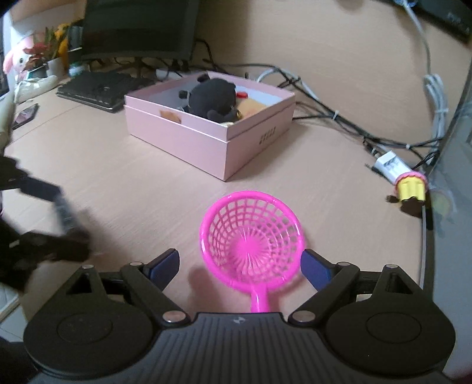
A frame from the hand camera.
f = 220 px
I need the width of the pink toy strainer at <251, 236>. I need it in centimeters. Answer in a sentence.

To fit around the pink toy strainer at <251, 236>, the fingers should spread 8.7 cm.

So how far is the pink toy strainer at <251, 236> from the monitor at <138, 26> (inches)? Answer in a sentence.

The distance from the pink toy strainer at <251, 236> to the monitor at <138, 26> is 24.7 in.

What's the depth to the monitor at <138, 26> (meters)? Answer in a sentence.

The monitor at <138, 26> is at a depth of 0.413 m.

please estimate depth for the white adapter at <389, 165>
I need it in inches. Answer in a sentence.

The distance from the camera to the white adapter at <389, 165> is 12.1 in.

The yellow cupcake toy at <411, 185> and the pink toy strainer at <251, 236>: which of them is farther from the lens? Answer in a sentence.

Ranking the yellow cupcake toy at <411, 185> and the pink toy strainer at <251, 236> by depth, the farther comes out as the yellow cupcake toy.

